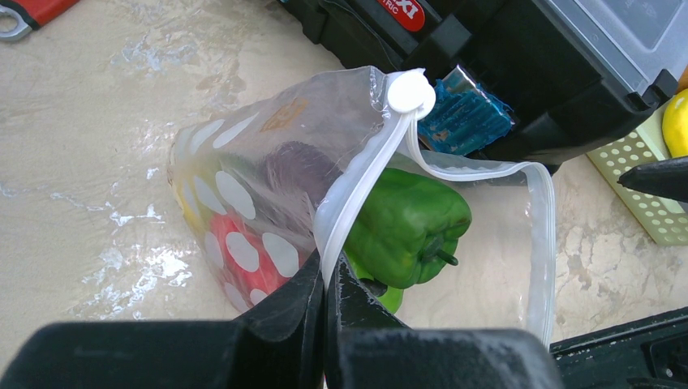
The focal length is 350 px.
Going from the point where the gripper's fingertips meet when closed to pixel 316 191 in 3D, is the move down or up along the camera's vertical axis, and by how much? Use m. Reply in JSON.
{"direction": "up", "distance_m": 0.026}

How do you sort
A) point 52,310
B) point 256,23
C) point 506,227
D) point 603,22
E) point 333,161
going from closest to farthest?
point 333,161 → point 603,22 → point 52,310 → point 256,23 → point 506,227

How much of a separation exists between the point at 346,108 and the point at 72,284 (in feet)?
0.984

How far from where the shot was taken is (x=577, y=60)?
0.226 meters

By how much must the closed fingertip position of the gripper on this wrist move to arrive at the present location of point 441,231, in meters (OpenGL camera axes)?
(0.066, 0.002, -0.073)

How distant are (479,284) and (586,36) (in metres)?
0.274

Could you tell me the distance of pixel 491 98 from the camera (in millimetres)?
269

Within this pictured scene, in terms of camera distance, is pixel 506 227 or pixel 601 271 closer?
pixel 506 227

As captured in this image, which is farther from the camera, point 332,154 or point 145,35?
point 145,35

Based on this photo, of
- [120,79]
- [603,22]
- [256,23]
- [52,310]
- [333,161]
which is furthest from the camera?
[256,23]

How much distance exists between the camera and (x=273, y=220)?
18.2cm

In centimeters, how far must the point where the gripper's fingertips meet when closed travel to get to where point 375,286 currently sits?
10.2

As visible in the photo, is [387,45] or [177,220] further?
[177,220]

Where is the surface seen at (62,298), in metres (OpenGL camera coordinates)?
(-0.238, -0.086, -0.289)

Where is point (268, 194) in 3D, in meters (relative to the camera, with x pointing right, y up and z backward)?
(-0.040, 0.001, -0.173)

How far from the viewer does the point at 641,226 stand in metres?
0.495

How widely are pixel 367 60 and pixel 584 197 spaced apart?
1.166ft

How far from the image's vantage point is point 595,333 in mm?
437

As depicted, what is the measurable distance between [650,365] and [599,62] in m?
0.437

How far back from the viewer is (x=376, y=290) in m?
0.241

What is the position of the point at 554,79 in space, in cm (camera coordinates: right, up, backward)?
(14.4, 8.1, -24.2)

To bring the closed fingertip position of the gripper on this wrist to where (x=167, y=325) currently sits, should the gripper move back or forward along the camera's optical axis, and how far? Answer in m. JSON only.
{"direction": "back", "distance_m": 0.116}

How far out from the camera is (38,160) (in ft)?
0.994

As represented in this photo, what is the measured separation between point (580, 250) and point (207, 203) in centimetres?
46.2

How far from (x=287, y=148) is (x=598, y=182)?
503mm

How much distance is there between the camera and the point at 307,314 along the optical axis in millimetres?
81

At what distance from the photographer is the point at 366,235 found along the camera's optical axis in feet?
0.746
